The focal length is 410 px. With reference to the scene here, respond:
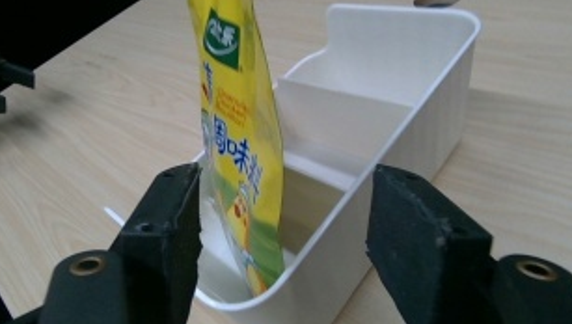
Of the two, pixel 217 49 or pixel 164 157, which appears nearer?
pixel 217 49

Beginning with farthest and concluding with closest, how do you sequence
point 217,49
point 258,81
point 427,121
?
point 427,121
point 217,49
point 258,81

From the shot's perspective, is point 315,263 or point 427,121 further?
point 427,121

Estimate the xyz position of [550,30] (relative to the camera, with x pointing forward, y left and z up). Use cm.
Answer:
(38.4, -23.4, 11.7)

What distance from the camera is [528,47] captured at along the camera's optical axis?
0.376 m

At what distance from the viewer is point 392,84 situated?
0.331m

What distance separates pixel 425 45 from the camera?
0.292 m

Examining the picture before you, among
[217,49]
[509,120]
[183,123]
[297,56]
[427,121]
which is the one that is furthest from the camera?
[297,56]

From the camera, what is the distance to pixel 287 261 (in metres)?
0.281

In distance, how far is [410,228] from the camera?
0.082 meters

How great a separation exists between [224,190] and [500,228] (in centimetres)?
17.2

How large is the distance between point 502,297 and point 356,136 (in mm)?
245

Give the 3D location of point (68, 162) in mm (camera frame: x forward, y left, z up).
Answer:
(430, 244, -1)

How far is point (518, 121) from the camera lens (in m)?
0.318

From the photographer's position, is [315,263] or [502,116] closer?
[315,263]

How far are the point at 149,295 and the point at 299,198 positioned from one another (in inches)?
7.72

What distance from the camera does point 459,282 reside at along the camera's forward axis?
0.073m

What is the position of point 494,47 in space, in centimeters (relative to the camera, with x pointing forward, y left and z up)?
(38.7, -18.8, 10.4)

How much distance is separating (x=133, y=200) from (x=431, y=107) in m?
0.263

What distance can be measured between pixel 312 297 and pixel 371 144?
14.2cm

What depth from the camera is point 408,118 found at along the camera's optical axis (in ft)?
0.691

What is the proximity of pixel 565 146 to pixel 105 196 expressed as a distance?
0.372 metres

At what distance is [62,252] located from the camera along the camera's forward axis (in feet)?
1.096
